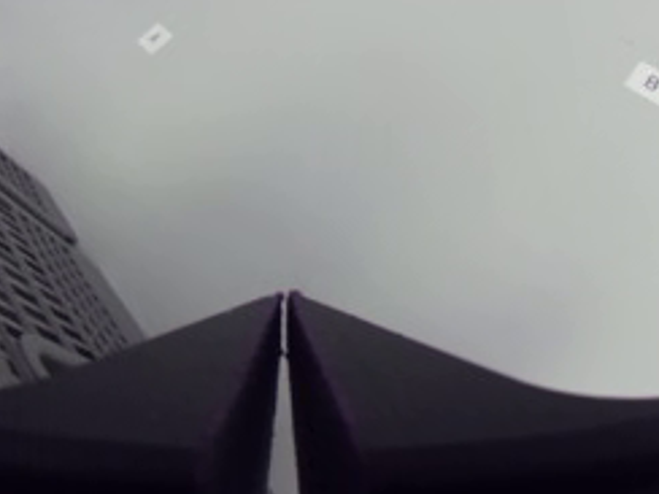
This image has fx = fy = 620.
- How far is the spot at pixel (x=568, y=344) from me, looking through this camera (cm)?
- 18.1 centimetres.
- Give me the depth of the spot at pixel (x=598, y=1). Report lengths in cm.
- 22.8 centimetres.
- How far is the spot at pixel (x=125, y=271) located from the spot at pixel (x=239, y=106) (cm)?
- 8.5 centimetres.
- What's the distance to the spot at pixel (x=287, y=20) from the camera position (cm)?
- 27.1 centimetres.
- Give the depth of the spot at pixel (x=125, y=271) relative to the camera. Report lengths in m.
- 0.237 metres.
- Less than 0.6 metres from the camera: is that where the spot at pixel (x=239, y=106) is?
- Yes.
